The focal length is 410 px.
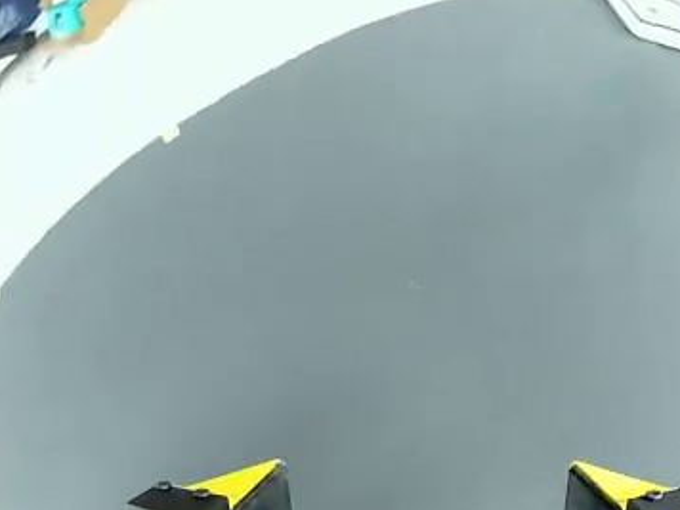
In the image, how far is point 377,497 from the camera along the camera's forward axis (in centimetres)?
24.7

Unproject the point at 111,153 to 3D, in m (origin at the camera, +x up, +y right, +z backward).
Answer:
(0.117, -0.247, -0.375)

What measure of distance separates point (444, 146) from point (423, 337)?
0.170 metres

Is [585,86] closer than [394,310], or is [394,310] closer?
[394,310]

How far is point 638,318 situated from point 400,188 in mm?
235

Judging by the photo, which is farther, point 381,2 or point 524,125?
point 381,2

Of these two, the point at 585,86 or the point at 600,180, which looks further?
the point at 585,86

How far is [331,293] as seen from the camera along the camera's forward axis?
0.302 metres

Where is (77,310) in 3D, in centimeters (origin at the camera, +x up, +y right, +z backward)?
(-3.6, -24.9, -31.9)

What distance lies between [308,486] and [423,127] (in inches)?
12.24

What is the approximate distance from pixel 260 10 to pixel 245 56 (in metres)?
0.096

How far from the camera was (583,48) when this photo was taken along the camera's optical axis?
1.282ft

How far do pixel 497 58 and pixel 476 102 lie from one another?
8.0 cm

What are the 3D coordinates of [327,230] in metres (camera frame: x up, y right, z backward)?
(0.020, -0.010, -0.320)

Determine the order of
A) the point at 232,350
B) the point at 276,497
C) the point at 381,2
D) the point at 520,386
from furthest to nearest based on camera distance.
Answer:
the point at 381,2 → the point at 232,350 → the point at 520,386 → the point at 276,497

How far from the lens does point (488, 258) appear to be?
0.992 ft

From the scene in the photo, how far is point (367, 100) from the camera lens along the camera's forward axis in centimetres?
36.5

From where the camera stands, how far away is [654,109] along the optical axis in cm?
35.6

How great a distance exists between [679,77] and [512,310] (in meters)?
0.462

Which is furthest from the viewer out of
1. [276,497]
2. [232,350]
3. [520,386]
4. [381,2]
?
[381,2]

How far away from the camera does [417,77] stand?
14.68 inches

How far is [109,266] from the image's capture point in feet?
1.080

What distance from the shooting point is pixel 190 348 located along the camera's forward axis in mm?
297
